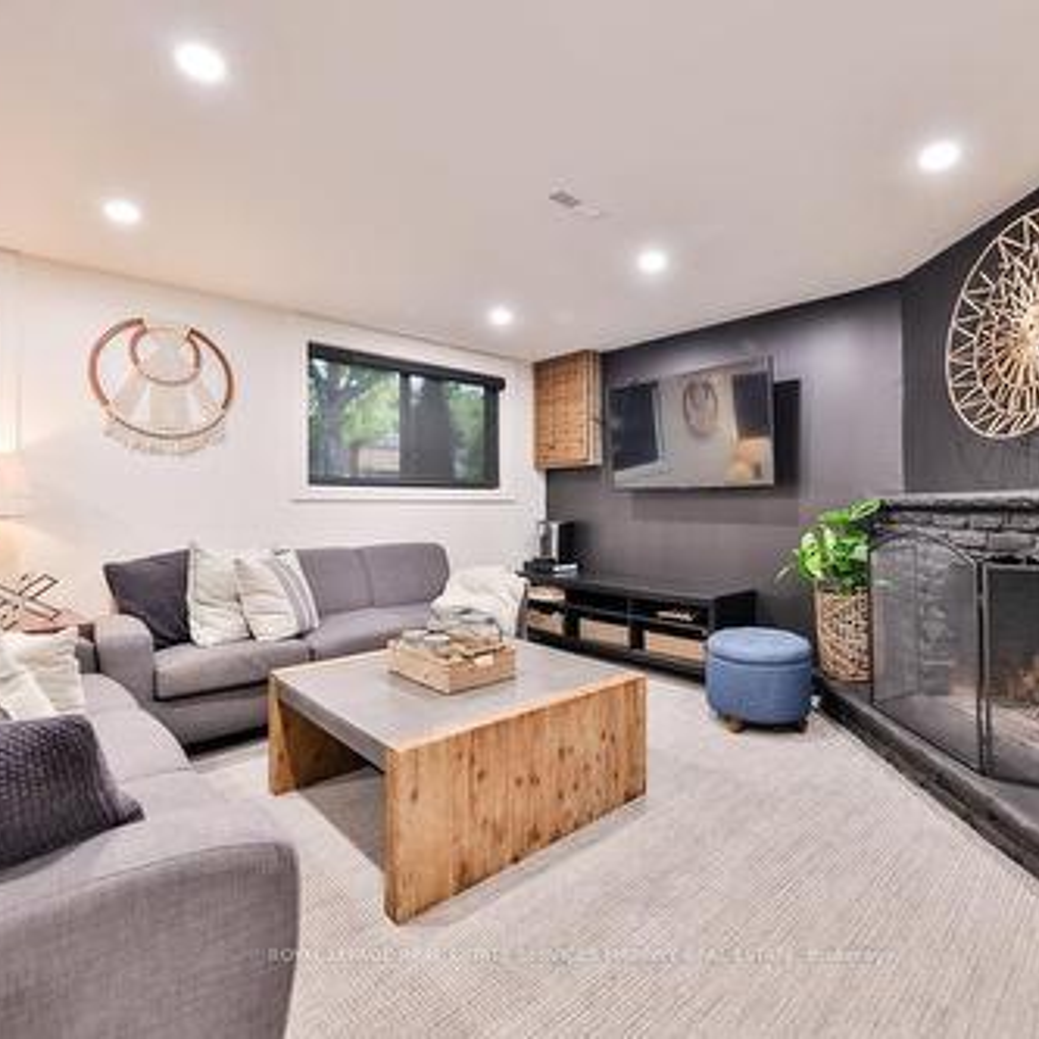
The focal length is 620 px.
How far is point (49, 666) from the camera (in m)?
1.74
